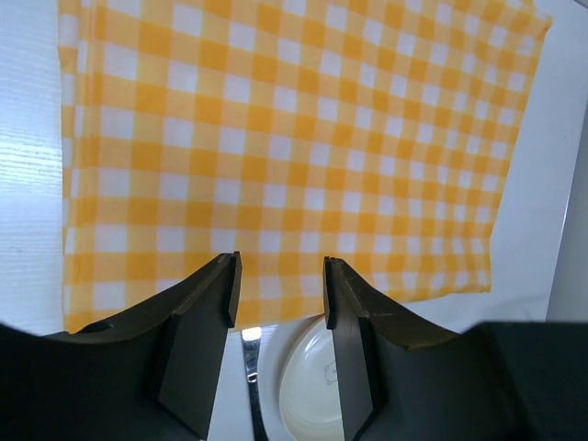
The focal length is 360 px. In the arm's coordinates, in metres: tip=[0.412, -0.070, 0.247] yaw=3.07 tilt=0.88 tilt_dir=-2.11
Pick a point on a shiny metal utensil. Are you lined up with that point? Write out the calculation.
Shiny metal utensil: pixel (250, 335)
Spot straight below the gripper: (176, 215)
Gap right in the picture ~ 0.079 m
Gap up in the picture ~ -0.143 m
Picture right, in the arm's axes = (cos(yaw), sin(yaw)) = (cos(3.07), sin(3.07)) = (-0.997, 0.072)
Picture up, in the arm's axes = (-sin(yaw), cos(yaw)) = (-0.072, -0.997)
Move = gap right * picture right + gap up * picture up = 0.079 * (-0.997, 0.072) + (-0.143) * (-0.072, -0.997) = (-0.068, 0.148) m
New position = tip + move = (0.412, -0.070) + (-0.068, 0.148) = (0.344, 0.078) m
Distance to move = sqrt((-0.068)**2 + 0.148**2) = 0.163 m
Lined up (within 0.02 m)? 0.163 >= 0.02, so no
